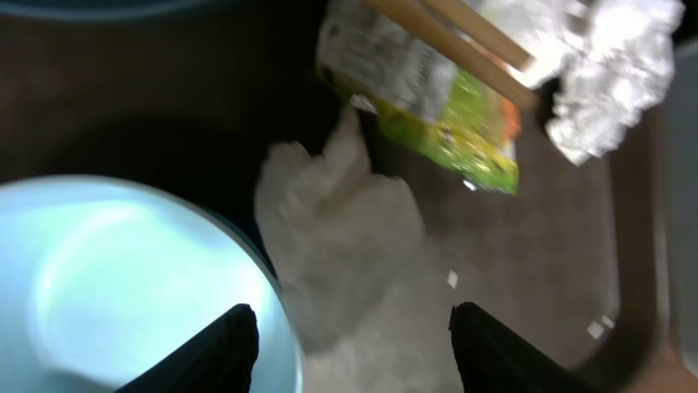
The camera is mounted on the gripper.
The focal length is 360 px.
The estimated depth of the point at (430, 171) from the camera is 0.152 m.
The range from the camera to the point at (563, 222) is 0.161 m.
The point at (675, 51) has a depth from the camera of 0.151 m.
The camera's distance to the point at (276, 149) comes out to 0.141 m.
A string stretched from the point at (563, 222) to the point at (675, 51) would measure 0.086 m.
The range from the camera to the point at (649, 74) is 0.125 m.
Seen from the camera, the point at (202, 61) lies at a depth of 0.137 m.
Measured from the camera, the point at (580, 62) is 0.132 m away.
